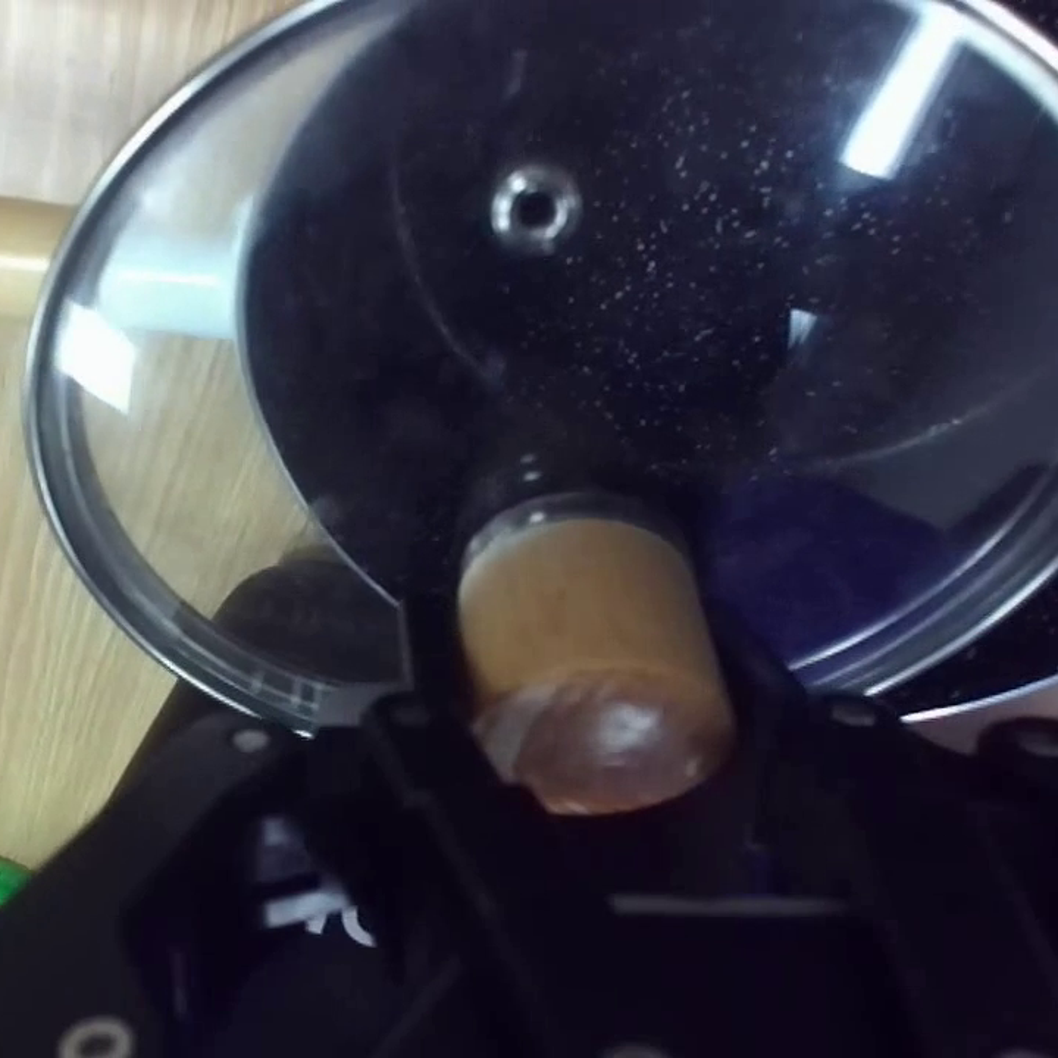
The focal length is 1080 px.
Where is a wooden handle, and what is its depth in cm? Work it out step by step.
Pixel: (604, 707)
Endpoints: (476, 696), (708, 631)
Apparent size = √((708 − 476)² + (696 − 631)²) = 241 px
Real size ≈ 3.4 cm
Distance from the camera = focal length × real size ÷ apparent size = 1080 × 3.4 ÷ 241 = 15.2 cm
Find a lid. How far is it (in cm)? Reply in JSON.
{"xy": [709, 259], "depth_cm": 15.4}
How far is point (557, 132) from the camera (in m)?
0.147
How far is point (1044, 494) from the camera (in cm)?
17.3
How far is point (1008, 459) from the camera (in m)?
0.171
